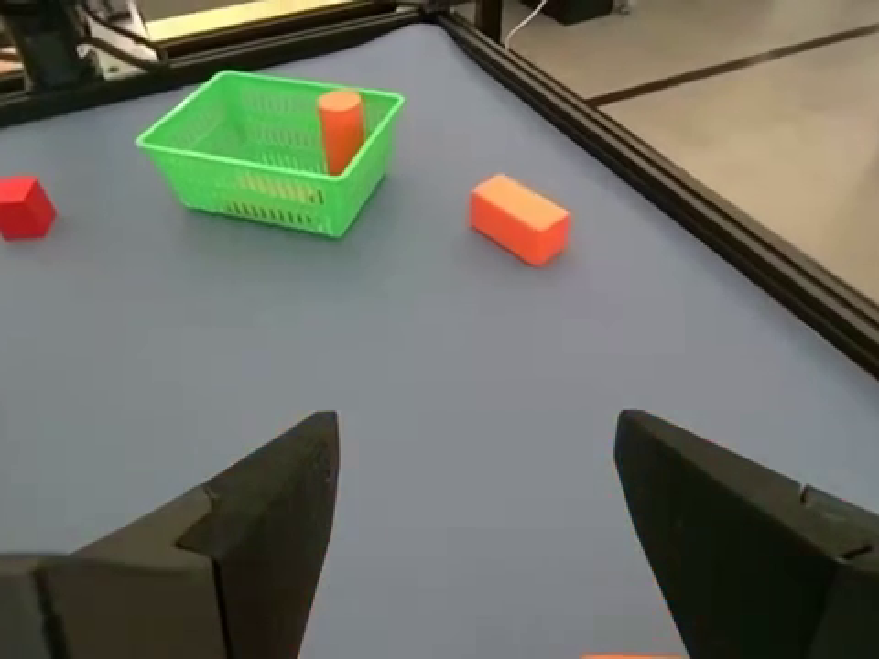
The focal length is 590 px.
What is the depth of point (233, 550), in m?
0.06
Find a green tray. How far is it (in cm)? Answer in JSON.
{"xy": [268, 147], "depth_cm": 46.5}
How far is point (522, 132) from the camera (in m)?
0.48
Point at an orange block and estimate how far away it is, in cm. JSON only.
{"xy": [519, 216], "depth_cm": 35.9}
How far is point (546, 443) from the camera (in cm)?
28.4
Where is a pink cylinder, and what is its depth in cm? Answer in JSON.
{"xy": [339, 129], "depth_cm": 40.1}
